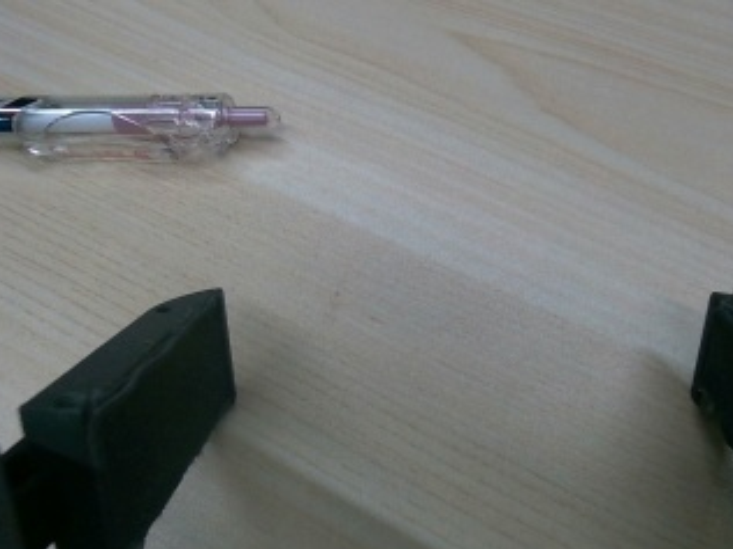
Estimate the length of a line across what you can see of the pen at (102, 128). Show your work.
Physical size ≈ 1.5 cm
Opposite edges: (102, 94), (103, 157)
Size in the image = √((103 − 102)² + (157 − 94)²) = 63 px
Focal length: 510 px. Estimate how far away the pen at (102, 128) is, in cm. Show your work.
Depth = focal length × physical size ÷ size in the image = 510 × 1.5 ÷ 63 = 12.1 cm
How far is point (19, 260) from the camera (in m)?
0.112
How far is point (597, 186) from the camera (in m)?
0.121
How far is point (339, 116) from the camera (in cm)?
13.1
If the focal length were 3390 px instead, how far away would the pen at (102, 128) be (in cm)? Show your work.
Depth = focal length × physical size ÷ size in the image = 3390 × 1.5 ÷ 63 = 80.7 cm
